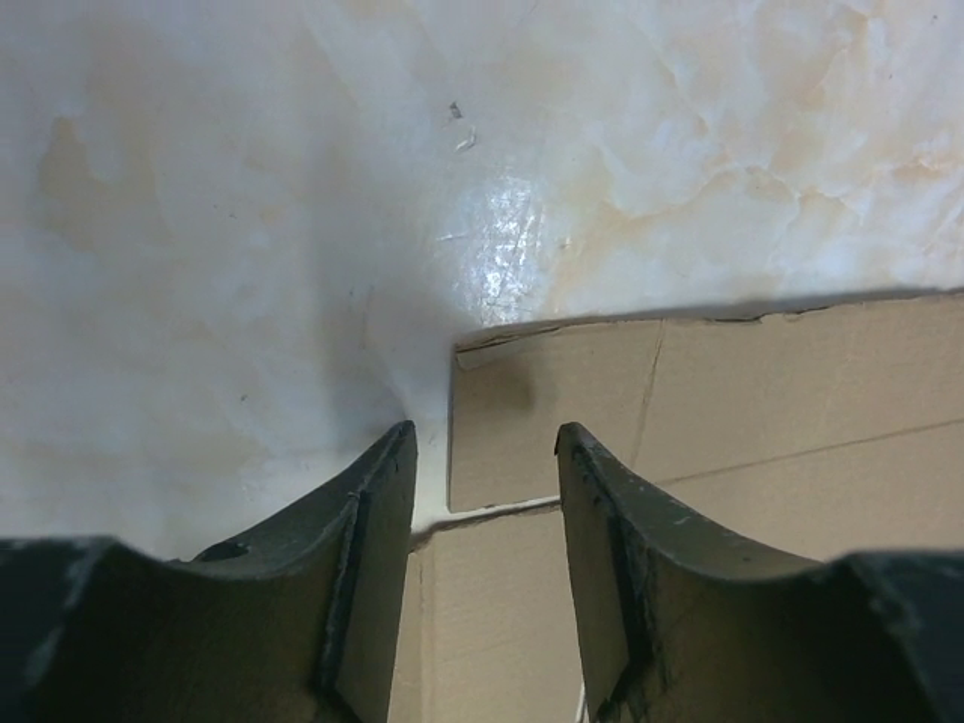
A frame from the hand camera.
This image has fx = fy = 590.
Q1. In this picture, the box located at column 808, row 430 is left of the gripper or right? Format: JSON
A1. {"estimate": "right"}

